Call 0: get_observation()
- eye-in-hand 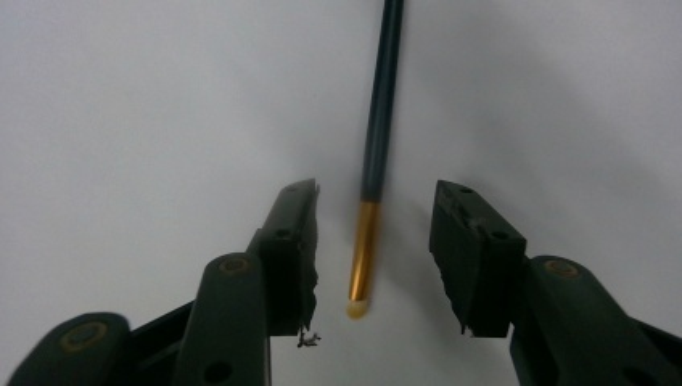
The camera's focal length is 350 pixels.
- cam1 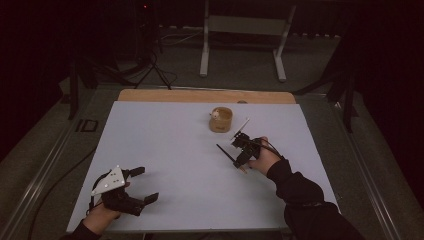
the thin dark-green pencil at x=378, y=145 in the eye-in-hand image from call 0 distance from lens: 12.1 cm
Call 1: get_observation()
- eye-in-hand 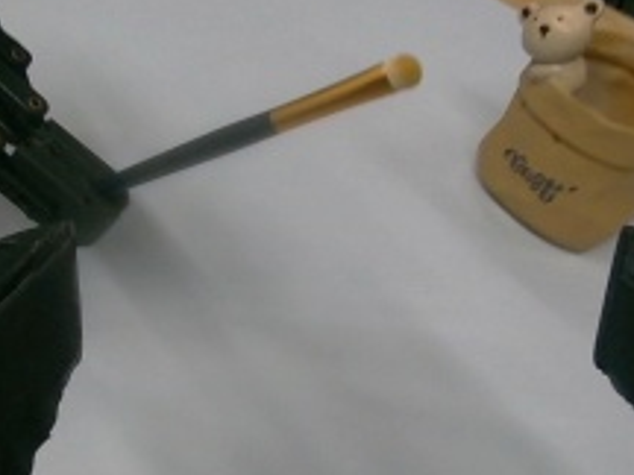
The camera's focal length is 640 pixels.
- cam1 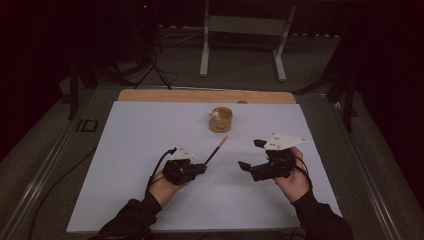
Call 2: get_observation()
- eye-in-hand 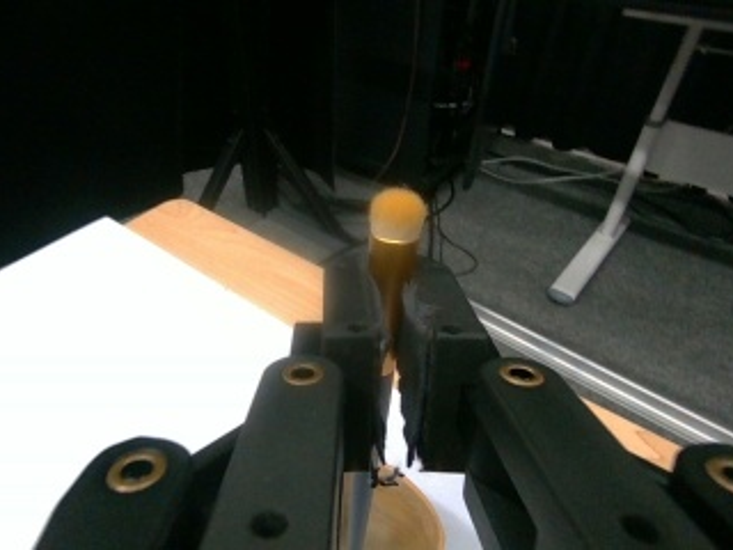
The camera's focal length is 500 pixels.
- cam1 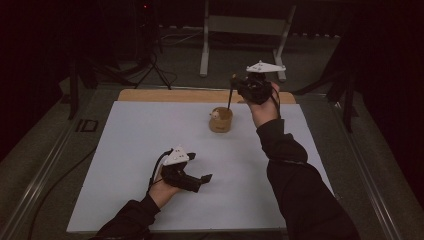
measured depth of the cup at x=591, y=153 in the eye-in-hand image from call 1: 27.4 cm
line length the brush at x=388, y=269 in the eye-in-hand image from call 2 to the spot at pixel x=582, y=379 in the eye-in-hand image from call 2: 123.0 cm
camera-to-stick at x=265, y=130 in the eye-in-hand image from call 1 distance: 17.9 cm
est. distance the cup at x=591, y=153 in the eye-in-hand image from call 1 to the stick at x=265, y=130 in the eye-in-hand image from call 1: 16.0 cm
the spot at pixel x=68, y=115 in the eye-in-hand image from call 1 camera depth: 35.3 cm
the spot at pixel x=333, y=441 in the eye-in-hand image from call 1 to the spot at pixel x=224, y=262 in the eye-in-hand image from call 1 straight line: 9.7 cm
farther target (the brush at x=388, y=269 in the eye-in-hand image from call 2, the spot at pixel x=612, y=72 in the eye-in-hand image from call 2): the spot at pixel x=612, y=72 in the eye-in-hand image from call 2
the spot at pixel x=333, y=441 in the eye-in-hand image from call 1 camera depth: 24.8 cm
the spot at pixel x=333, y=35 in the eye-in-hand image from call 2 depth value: 145.6 cm
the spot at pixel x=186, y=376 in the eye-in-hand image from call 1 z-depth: 25.9 cm
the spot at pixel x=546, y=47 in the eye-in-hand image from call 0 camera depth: 11.6 cm
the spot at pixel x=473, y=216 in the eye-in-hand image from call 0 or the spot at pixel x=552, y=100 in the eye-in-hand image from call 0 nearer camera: the spot at pixel x=473, y=216 in the eye-in-hand image from call 0
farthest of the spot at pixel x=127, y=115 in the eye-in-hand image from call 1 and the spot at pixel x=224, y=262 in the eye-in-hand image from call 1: the spot at pixel x=127, y=115 in the eye-in-hand image from call 1
